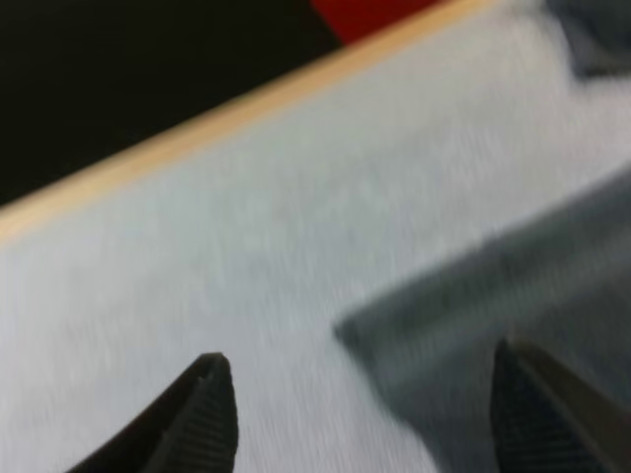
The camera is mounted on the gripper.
Input: What's the camera's distance to point (241, 227)?
Output: 460 mm
Input: Looking at this photo, what's the depth of point (392, 258)?
Output: 415 mm
Input: the depth at point (389, 83)?
Output: 529 mm
Input: Could you estimate how far point (97, 399) is from the camera?
Output: 391 mm
Input: Is point (440, 182) in excess of 200 mm from the lens? Return a boolean.
Output: True
Input: What's the camera's distance to point (571, 122)?
Output: 458 mm
Input: I'd like the distance from the camera to point (109, 313).
Output: 432 mm
